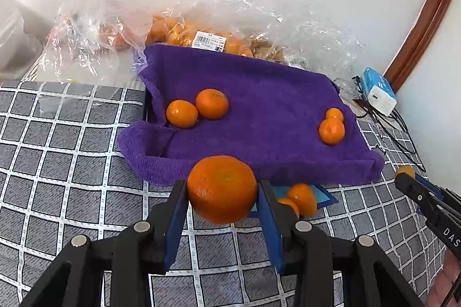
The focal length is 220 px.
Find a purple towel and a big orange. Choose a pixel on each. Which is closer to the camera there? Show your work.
Purple towel: at (278, 105), depth ≈ 33.6 cm
Big orange: at (220, 184), depth ≈ 10.5 cm
Comparison: 10.5 < 33.6
Answer: big orange
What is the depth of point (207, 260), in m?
0.17
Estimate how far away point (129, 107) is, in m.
0.25
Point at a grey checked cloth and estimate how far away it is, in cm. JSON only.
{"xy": [48, 178], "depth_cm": 16.7}
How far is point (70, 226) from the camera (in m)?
0.15
